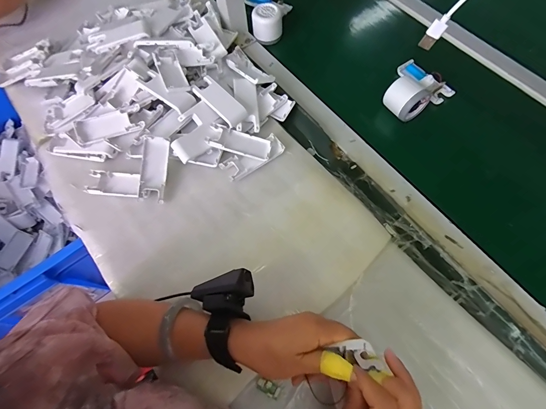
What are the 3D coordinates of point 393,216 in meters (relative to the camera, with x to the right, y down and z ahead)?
(0.181, 0.018, 0.455)

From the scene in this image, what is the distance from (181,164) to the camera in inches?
19.34

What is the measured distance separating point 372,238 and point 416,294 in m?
0.092

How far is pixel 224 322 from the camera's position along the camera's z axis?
1.076 feet

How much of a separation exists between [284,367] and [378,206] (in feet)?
0.898

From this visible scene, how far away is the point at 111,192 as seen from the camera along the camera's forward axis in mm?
475

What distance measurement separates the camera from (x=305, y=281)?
16.17 inches

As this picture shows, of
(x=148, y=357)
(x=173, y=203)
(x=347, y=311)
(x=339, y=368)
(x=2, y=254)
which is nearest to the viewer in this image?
(x=339, y=368)

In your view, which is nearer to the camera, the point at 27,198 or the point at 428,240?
the point at 428,240

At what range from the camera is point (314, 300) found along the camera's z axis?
402mm

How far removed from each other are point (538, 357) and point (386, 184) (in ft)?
0.930

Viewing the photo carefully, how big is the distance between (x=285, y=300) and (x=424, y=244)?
217mm

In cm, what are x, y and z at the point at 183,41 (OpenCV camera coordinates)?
(-16.1, -29.2, 54.2)

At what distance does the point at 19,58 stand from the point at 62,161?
0.902ft

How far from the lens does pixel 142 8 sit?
2.074 ft

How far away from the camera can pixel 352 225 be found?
43.7 centimetres

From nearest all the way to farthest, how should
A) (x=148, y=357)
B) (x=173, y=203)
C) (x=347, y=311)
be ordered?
1. (x=148, y=357)
2. (x=347, y=311)
3. (x=173, y=203)

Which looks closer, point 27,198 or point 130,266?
point 130,266

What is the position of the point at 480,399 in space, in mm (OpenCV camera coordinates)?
(247, 233, 362)

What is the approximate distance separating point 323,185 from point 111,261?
0.334 m

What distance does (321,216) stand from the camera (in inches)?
17.55

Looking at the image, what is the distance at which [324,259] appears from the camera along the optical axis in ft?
1.383

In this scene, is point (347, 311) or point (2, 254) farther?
point (2, 254)
